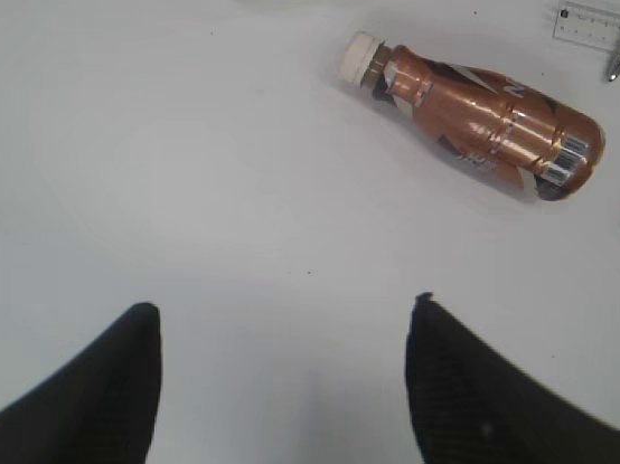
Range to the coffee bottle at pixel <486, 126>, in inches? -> approximately 13.1 in
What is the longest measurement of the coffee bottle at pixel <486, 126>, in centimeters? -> approximately 16.4 cm
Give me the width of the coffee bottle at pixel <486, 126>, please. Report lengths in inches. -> approximately 2.1 in
